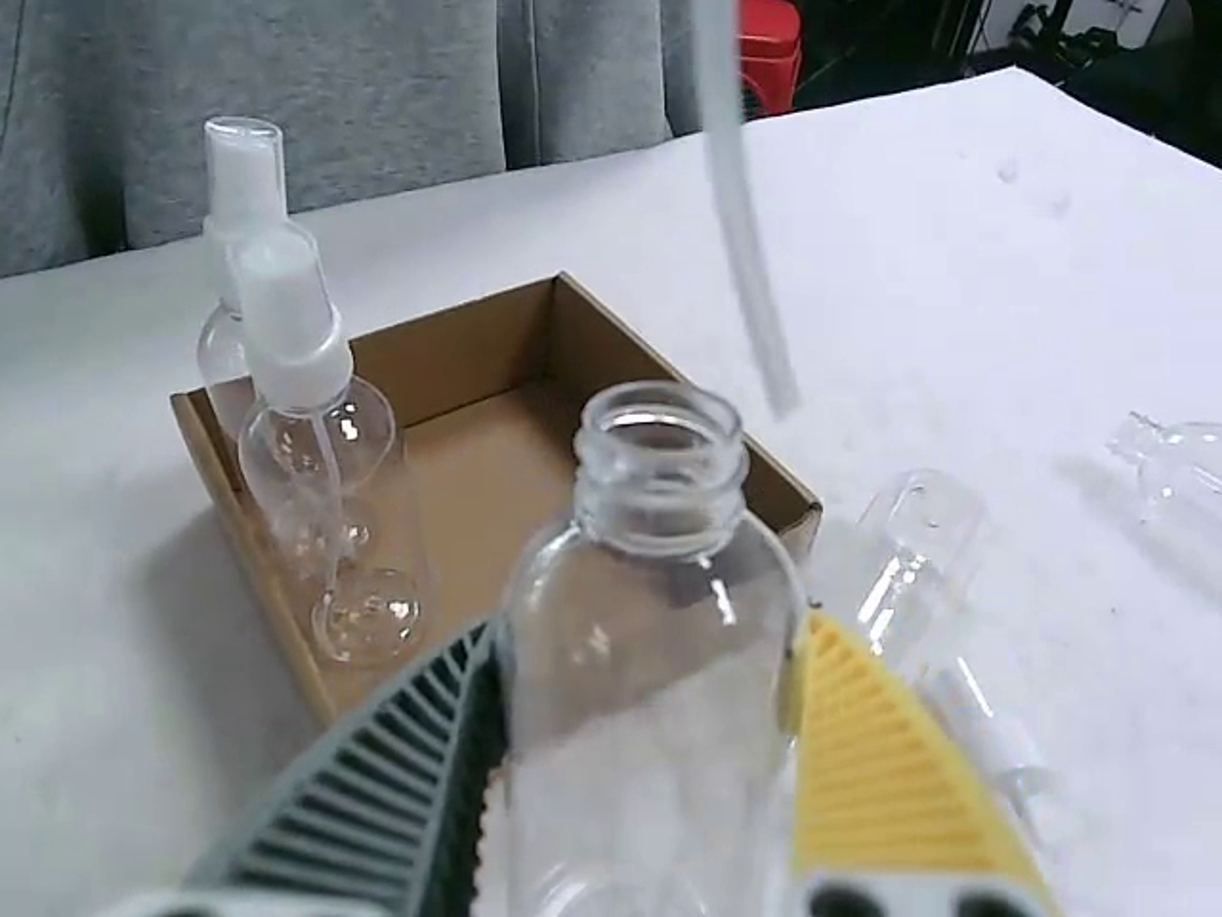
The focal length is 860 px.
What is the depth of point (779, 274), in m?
0.508
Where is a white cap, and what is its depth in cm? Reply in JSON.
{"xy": [298, 354], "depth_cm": 22.8}
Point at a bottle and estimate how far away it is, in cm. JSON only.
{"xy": [642, 640], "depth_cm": 10.9}
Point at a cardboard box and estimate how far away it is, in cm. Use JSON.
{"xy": [489, 377], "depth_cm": 38.8}
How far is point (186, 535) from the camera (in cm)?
34.3
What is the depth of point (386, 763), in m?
0.093
